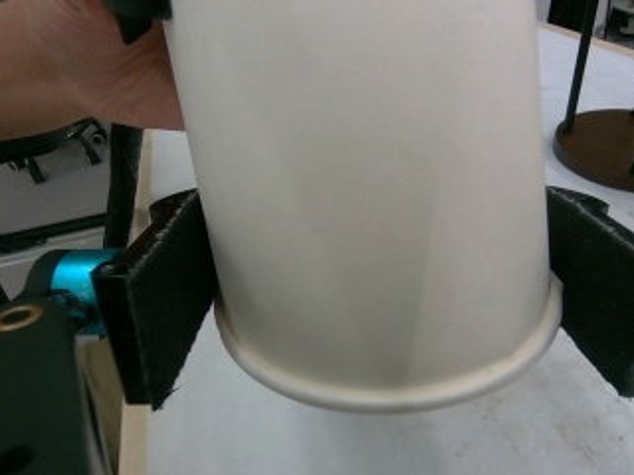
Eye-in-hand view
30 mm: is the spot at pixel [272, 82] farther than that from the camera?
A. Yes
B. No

A

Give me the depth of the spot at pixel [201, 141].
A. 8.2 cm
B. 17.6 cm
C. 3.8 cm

A

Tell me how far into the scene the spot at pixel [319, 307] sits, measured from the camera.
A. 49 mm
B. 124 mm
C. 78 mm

C

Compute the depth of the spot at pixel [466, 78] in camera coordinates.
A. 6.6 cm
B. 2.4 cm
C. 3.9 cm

A

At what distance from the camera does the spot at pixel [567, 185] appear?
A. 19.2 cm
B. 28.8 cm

B

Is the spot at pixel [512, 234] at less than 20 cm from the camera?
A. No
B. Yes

B

